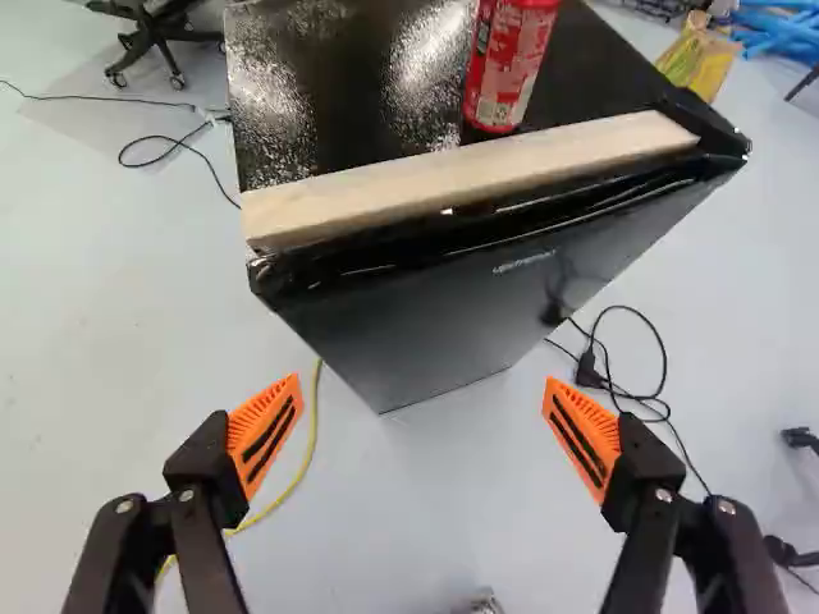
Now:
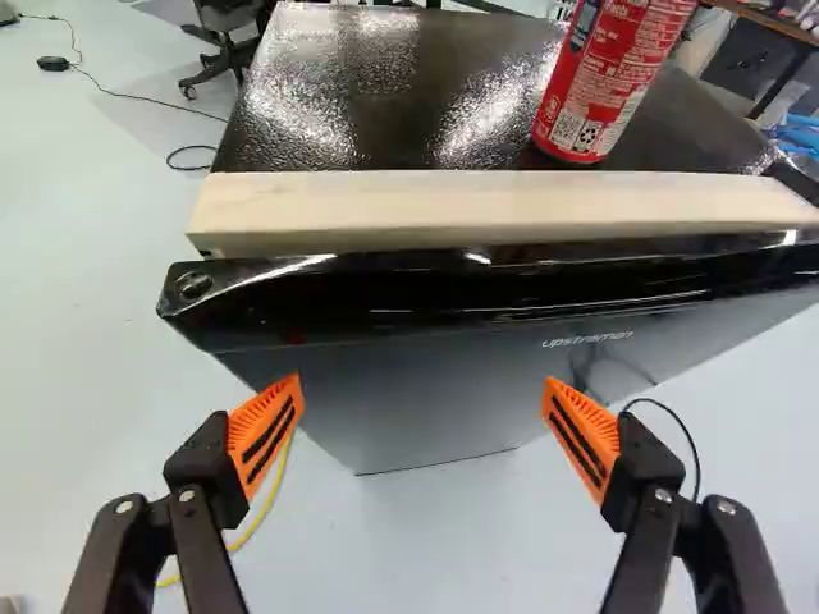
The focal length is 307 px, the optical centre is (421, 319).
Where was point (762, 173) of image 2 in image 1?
[647, 108]
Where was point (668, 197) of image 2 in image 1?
[568, 148]
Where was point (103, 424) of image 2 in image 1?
[144, 418]
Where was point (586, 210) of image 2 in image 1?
[507, 171]
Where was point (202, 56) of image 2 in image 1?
[121, 36]
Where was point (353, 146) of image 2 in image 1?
[332, 148]
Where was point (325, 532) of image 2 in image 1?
[361, 463]
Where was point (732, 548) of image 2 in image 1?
on the gripper
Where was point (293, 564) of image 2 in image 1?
[341, 491]
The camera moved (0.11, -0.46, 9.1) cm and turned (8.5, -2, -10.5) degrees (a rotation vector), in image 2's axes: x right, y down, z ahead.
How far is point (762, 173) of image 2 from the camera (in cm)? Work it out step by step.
In image 1: (647, 108)
Lens distortion: too large to triangulate
Depth ≈ 24.0 cm
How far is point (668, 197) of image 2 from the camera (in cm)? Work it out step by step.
In image 1: (568, 148)
Lens distortion: small
With the camera's turn undone = (568, 148) rotated by (-8.5, 2, 10.5) degrees = (595, 229)
Shift in x = 595 − 668 = -73 px
Pixels from centre = 595 − 421 = 174 px
Depth = (focal length × move right − pixels from centre × move ahead) / shift = (307 × 0.11 − 174 × 9.1) / (-73) = (33.77 − 1583.4) / (-73) = -1549.63 / (-73) = 21.2 cm
